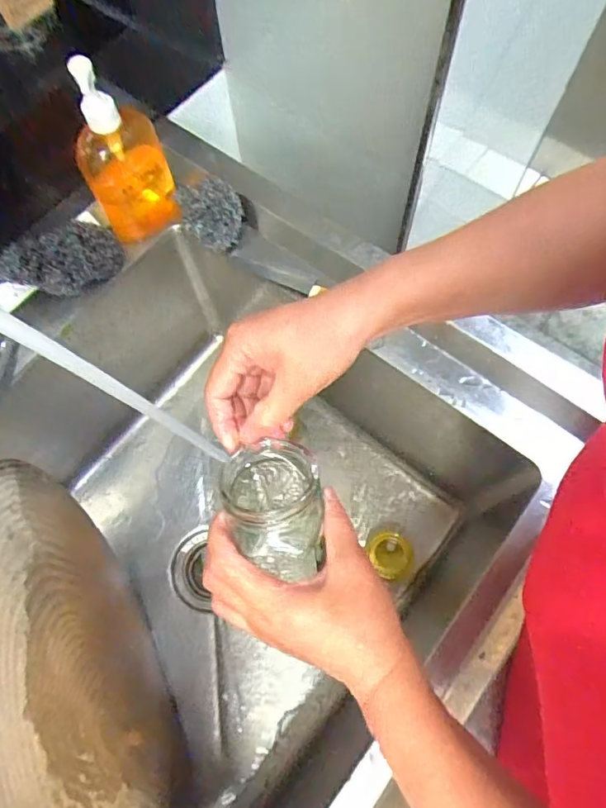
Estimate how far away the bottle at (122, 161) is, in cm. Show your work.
Edges: (71, 57), (159, 232)
True span ≈ 20.9 cm
Span in the image = √((159 - 71)² + (232 - 57)²) = 196 px
Focal length ≈ 510 px
Depth = focal length · true span / span in the image = 510 · 20.9 / 196 = 54.4 cm
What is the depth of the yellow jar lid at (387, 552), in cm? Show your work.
Edges: (389, 528), (389, 582)
True span ≈ 7.7 cm
Span in the image = 582 - 528 = 54 px
Depth = focal length · true span / span in the image = 510 · 7.7 / 54 = 72.7 cm
